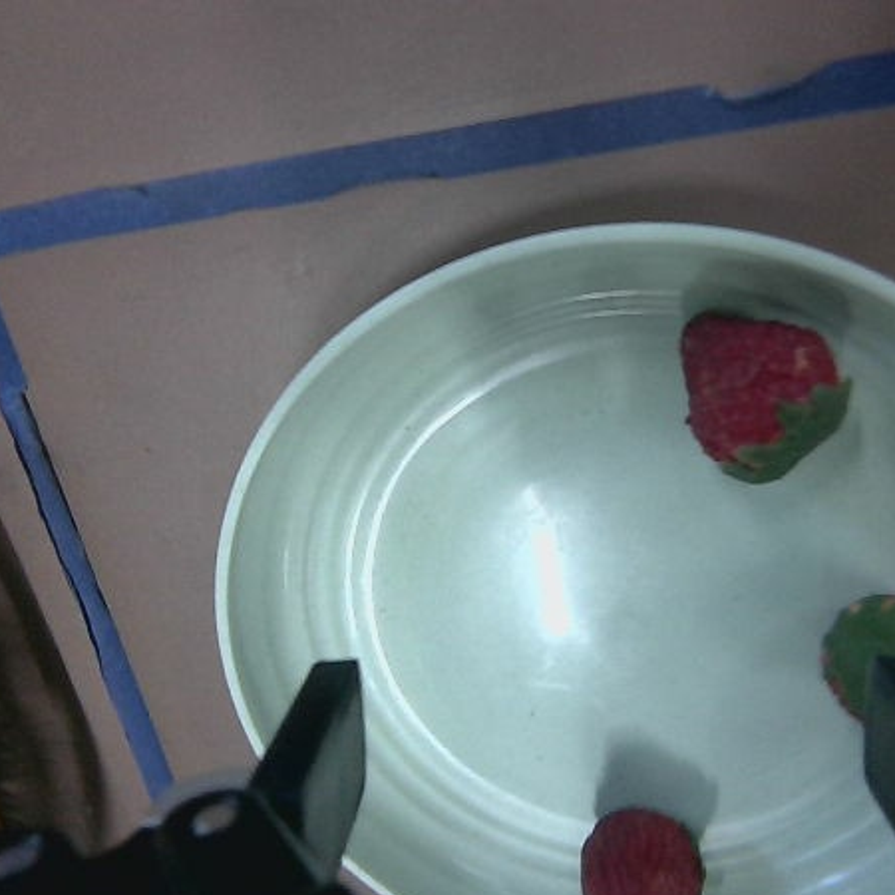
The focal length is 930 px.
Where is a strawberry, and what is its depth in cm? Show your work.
Location: (766, 388)
Edge pixels: (686, 388), (845, 415)
Span in pixels = sqrt((845 - 686)**2 + (415 - 388)**2) = 161 px
True span ~ 3.1 cm
Distance from the camera = focal length * true span / span in pixels = 930 * 3.1 / 161 = 17.9 cm
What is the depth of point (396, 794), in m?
0.250
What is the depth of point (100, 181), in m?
0.205
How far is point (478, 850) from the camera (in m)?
0.257
